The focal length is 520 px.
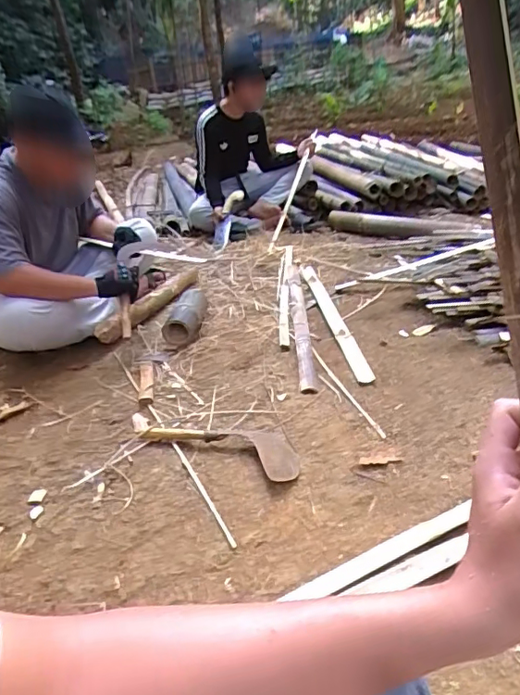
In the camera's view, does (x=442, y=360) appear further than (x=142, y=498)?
Yes

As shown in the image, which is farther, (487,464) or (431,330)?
(431,330)

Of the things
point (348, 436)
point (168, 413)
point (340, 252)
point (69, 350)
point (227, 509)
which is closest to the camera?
point (227, 509)

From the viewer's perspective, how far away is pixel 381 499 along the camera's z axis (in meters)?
1.013

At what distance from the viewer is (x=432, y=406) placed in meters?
1.266

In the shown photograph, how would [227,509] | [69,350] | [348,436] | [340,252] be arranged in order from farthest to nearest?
[340,252], [69,350], [348,436], [227,509]

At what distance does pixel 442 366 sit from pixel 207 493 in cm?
73.4

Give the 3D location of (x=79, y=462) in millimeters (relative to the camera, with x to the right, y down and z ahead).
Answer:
(-407, 259, 1180)

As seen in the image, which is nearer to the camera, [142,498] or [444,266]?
[142,498]

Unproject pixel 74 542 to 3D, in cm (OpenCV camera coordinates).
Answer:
(-34.4, 36.1, 97.2)

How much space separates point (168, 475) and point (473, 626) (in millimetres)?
890

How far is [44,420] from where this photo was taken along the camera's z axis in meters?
1.364

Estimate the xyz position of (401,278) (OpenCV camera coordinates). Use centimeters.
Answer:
(51.1, -25.0, 190.1)

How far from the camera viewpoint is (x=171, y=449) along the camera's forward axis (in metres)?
1.190

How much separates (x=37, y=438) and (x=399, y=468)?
2.800 ft

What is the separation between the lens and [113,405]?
54.59 inches

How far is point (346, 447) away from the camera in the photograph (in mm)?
1159

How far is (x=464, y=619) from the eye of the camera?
292 mm

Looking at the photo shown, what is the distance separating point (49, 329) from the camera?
157.4 centimetres

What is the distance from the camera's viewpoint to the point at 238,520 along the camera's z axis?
995mm

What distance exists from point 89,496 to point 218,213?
1774mm

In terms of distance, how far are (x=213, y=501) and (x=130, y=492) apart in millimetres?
183

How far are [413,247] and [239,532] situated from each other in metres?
1.598
